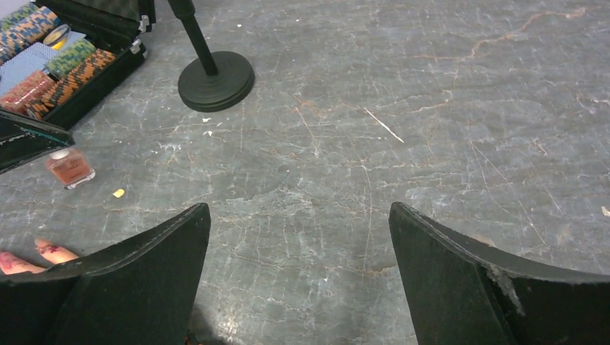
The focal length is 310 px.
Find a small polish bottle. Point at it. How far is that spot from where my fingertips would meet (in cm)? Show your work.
Where the fingertips would meet: at (300, 208), depth: about 15.0 cm
Small polish bottle: at (66, 164), depth: about 32.1 cm
Forward = object depth - fingertip depth = 32.1 - 15.0 = 17.1 cm
Right of the fingertips: about -24.6 cm
Down from the fingertips: about -2.6 cm
Total distance = sqrt(forward^2 + right^2 + down^2) = sqrt(17.1^2 + (-24.6)^2 + (-2.6)^2) = 30.1 cm
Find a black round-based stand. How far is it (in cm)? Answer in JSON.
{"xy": [216, 77], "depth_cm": 43.0}
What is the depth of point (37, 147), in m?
0.294
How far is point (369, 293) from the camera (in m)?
0.284
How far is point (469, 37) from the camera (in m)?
0.441
